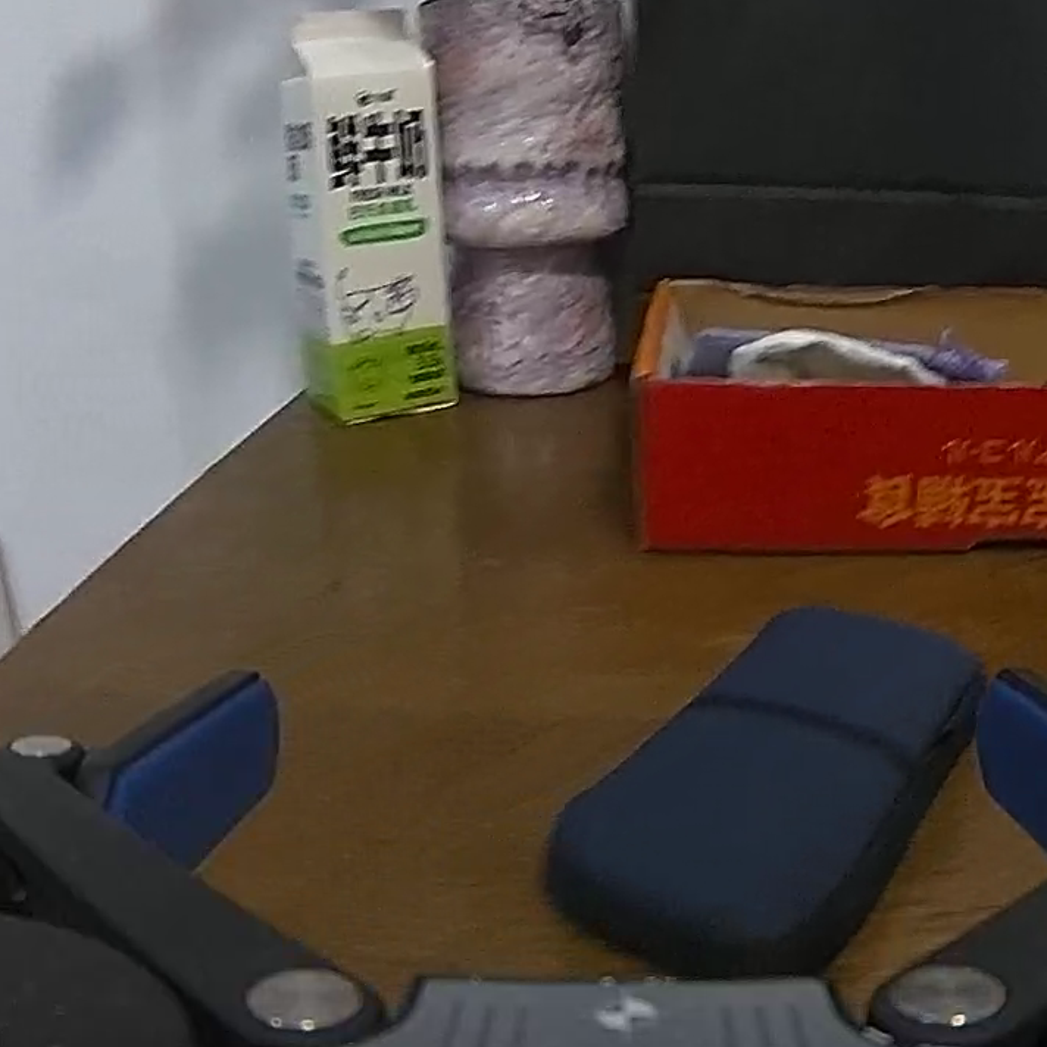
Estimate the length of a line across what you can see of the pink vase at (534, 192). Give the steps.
True size: about 10.6 cm
Edges: (443, 194), (625, 191)
Apparent size = sqrt((625 - 443)^2 + (194 - 191)^2) = 182 px
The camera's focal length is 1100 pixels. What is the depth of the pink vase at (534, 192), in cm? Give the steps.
Distance = focal length * true size / apparent size = 1100 * 10.6 / 182 = 64.1 cm
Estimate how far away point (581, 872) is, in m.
0.220
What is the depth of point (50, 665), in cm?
34.0
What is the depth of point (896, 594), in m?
0.392
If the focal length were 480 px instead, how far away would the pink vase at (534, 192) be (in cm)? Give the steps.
Distance = focal length * true size / apparent size = 480 * 10.6 / 182 = 28.0 cm
